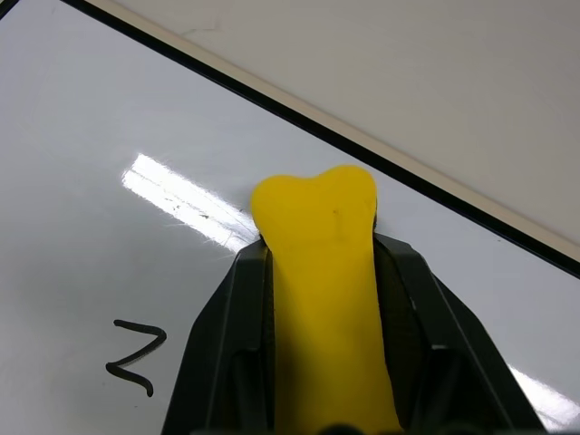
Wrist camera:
depth at the drawings at 136,354 - 10.5 centimetres
depth at the yellow eraser at 322,272 - 8.6 centimetres
depth at the whiteboard at 109,155 - 11.9 centimetres
depth at the spot at pixel 367,111 - 12.3 centimetres
depth at the spot at pixel 341,356 - 8.1 centimetres
